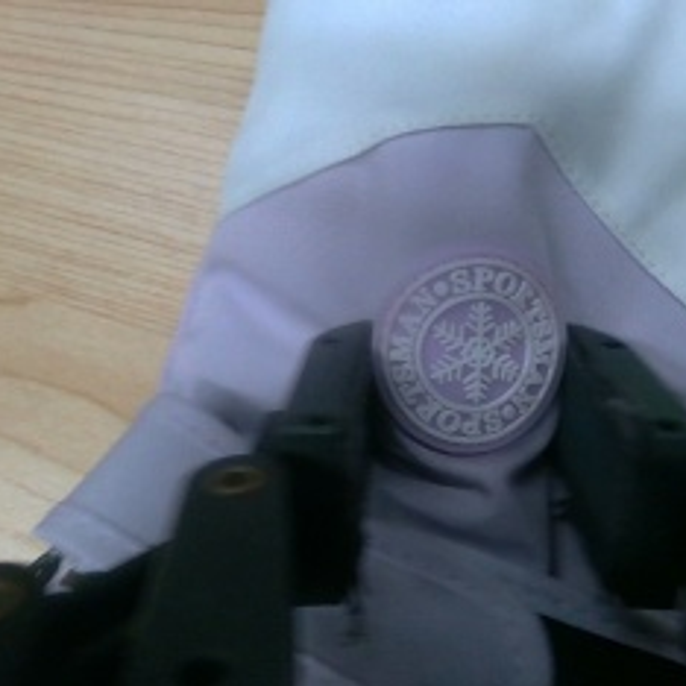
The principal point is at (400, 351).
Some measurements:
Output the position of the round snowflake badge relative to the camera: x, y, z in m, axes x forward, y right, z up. (0.091, 0.010, 0.003)
